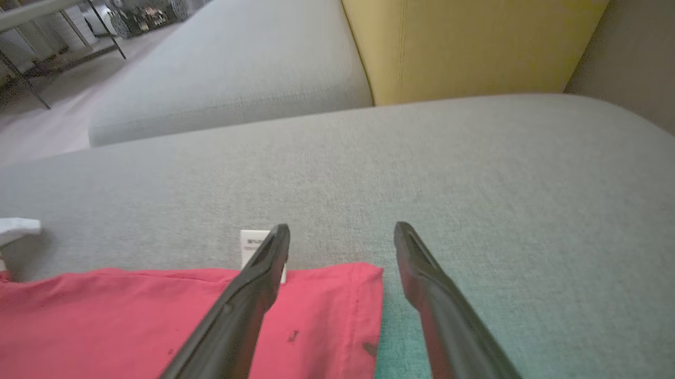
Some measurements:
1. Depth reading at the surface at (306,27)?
24.0in
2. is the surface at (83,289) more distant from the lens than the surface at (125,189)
no
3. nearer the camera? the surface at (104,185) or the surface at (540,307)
the surface at (540,307)
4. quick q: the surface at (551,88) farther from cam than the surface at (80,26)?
no
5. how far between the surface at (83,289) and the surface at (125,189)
4.5in
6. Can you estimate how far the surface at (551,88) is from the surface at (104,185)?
24.5in
